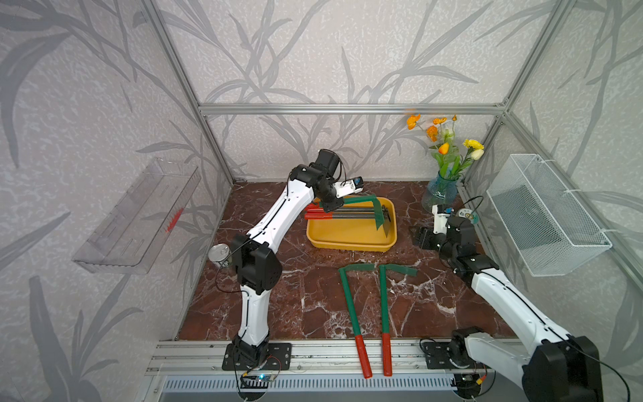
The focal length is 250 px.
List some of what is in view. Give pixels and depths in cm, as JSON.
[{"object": "white wire mesh basket", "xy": [561, 241], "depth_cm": 60.8}, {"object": "artificial flower bouquet", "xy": [451, 161], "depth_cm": 95.8}, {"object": "tin can", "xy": [220, 254], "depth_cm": 91.9}]
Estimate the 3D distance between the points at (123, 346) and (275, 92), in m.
0.912
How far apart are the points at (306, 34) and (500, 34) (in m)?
0.625
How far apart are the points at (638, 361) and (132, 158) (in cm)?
135.4
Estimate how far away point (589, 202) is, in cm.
65.8
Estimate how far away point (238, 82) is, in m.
0.903
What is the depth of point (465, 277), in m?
0.598
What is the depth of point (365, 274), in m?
0.924
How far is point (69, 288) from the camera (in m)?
0.529
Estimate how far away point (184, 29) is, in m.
0.773
